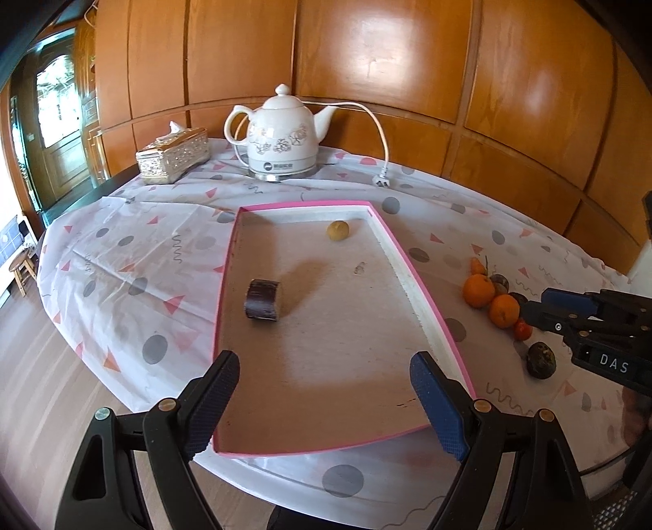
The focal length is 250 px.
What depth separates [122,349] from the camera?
0.19 m

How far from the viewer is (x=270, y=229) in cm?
33.3

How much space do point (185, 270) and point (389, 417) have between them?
10.64 inches

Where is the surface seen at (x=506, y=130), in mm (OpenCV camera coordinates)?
(395, -332, 355)

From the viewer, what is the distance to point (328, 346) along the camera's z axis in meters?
0.21

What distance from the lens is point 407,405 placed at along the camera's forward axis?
17.6 centimetres

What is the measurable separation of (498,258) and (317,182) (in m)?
0.35

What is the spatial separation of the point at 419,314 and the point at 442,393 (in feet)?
0.54

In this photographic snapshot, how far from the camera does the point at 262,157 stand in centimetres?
43.3

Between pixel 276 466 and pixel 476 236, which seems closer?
pixel 276 466

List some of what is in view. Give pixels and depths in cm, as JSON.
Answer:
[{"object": "dark cut log", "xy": [263, 299], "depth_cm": 20.5}, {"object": "small yellow fruit", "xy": [337, 230], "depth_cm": 31.4}, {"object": "tray", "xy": [424, 301], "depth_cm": 22.7}]

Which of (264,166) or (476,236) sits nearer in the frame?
(476,236)

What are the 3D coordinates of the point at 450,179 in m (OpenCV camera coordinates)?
(0.296, -0.245, 0.494)

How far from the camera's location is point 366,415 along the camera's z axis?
17.0cm

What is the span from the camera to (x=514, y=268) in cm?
33.9

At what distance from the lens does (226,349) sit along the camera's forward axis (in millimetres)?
199

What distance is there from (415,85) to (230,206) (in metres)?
0.45

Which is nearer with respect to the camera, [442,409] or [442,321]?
[442,409]
